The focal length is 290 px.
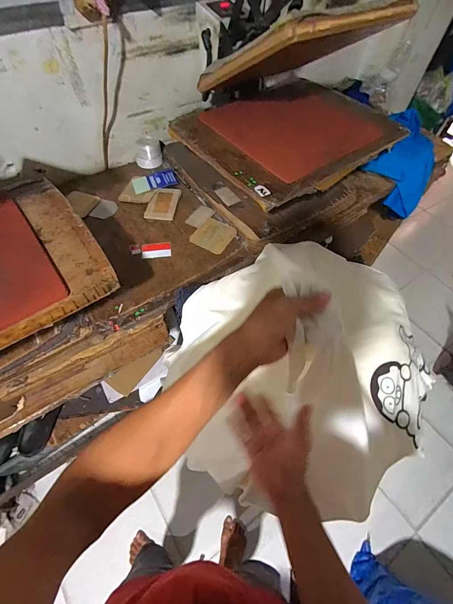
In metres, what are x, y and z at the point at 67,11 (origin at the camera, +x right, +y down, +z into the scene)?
(-0.391, -0.715, 0.722)

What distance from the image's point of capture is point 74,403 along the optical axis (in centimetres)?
108.1

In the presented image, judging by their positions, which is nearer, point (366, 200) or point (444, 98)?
point (366, 200)

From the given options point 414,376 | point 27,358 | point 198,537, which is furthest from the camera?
point 198,537

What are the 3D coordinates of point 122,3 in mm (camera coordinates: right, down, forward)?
(-276, -794, 779)

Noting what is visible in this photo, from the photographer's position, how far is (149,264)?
0.815 metres

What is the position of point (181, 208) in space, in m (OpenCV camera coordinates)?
(-0.145, -0.298, 0.939)

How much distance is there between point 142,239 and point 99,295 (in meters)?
0.341

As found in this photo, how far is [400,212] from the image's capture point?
3.795 ft

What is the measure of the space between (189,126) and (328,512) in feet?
3.221

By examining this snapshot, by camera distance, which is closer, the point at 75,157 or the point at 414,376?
the point at 414,376

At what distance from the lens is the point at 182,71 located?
98.0 centimetres

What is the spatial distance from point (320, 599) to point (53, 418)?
1.026 m

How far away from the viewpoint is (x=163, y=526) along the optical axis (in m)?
1.180

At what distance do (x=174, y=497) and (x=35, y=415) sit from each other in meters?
0.832

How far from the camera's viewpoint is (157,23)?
0.857 m

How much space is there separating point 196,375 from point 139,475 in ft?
0.369

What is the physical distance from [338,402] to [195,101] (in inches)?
43.97

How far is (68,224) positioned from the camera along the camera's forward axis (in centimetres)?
66.6

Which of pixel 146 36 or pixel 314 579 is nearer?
pixel 314 579

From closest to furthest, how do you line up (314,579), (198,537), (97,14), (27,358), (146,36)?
(314,579) < (27,358) < (97,14) < (146,36) < (198,537)

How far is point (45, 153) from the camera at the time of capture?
0.919 meters

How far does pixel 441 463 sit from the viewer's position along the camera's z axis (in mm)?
1309
